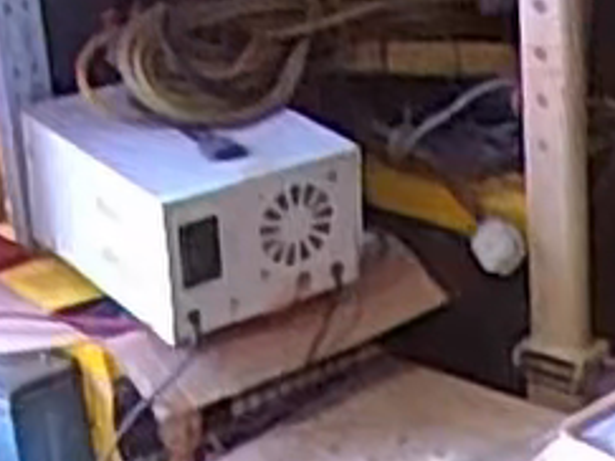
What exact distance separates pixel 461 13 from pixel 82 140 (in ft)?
1.258

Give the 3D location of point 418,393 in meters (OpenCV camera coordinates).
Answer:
(0.097, 0.143, 1.487)

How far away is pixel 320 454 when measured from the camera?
141.0 cm

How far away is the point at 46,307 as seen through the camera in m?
1.484

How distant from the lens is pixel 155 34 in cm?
144.9

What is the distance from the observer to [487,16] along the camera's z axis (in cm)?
157.9

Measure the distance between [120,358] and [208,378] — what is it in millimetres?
76

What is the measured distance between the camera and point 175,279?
4.504 ft

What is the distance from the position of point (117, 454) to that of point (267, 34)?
1.281ft

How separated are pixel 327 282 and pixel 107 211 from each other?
198mm

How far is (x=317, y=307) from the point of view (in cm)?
146.4

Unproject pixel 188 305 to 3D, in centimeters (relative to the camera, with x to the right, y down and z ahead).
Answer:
(-9.5, 6.0, 137.9)

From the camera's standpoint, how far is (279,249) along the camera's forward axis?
1.411 metres

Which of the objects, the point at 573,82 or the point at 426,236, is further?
the point at 426,236

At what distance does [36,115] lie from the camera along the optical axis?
1.474m

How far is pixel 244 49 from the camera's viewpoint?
1.514 m

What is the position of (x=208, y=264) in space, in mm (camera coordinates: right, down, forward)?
(-79, 27, 1373)

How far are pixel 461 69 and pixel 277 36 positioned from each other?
0.174 metres

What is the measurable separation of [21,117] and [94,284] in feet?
0.513

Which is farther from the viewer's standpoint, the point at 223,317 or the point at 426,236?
the point at 426,236
